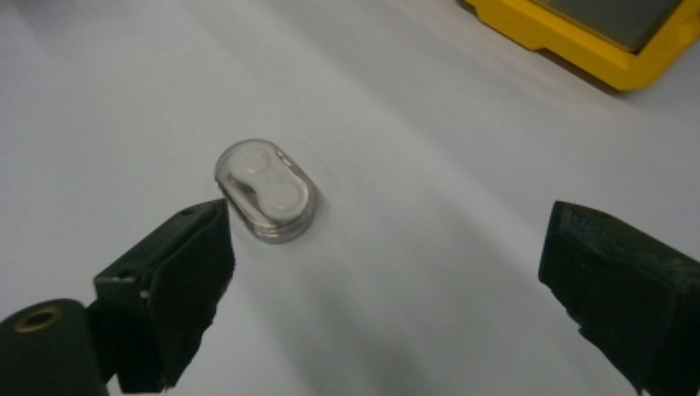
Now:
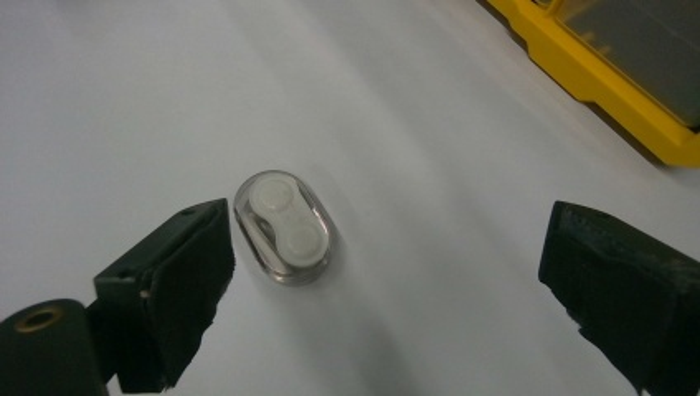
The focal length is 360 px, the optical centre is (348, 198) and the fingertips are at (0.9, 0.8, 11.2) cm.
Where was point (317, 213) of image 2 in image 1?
[295, 172]
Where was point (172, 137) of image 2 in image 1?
[153, 129]
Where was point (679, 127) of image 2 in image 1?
[623, 53]
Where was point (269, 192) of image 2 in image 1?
[247, 158]
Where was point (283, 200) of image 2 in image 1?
[261, 164]
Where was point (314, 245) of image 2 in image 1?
[295, 199]
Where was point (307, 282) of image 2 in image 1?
[293, 237]
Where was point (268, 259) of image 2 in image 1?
[253, 218]
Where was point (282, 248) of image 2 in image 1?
[265, 205]
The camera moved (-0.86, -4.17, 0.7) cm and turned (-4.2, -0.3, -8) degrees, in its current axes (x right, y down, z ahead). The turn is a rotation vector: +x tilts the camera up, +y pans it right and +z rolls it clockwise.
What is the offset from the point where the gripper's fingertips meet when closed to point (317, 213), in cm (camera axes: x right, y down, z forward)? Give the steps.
Same point in image 1: (295, 172)
Lens distortion: small
With the camera's turn undone = (295, 172) rotated by (4.2, 0.3, 8) degrees = (302, 138)
Disparity in y = 138 - 213 = -75 px
Pixels from centre = 138 - 198 = -60 px
Depth = (focal length * move down - pixels from centre * move ahead) / disparity = (360 * (-4.17) - (-60) * 0.7) / (-75) = (-1501.2 - (-42)) / (-75) = -1459.2 / (-75) = 19.5 cm
Right of the camera = (x - centre x) * depth / focal length = (317 - 348) * 19.5 / 360 = -1.7 cm
Down from the camera = (y - centre y) * depth / focal length = (213 - 198) * 19.5 / 360 = 0.8 cm
From the fingertips = (right, down, depth) - fingertips = (-1.7, 0.8, 19.5) - (0.9, 0.8, 11.2) = (-2.6, 0.0, 8.3) cm
Between the fingers? no
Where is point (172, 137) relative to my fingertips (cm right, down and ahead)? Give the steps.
Same point in image 1: (153, 129)
Lens distortion: small
With the camera's turn undone = (153, 129) rotated by (4.2, 0.3, 8) degrees = (165, 74)
Disparity in y = 74 - 137 = -63 px
Pixels from centre = 74 - 198 = -124 px
Depth = (focal length * move down - pixels from centre * move ahead) / disparity = (360 * (-4.17) - (-124) * 0.7) / (-63) = (-1501.2 - (-86.8)) / (-63) = -1414.4 / (-63) = 22.5 cm
Right of the camera = (x - centre x) * depth / focal length = (172 - 348) * 22.5 / 360 = -11.0 cm
Down from the camera = (y - centre y) * depth / focal length = (137 - 198) * 22.5 / 360 = -3.8 cm
From the fingertips = (right, down, depth) - fingertips = (-11.0, -3.8, 22.5) - (0.9, 0.8, 11.2) = (-11.9, -4.6, 11.3) cm
Between the fingers? no
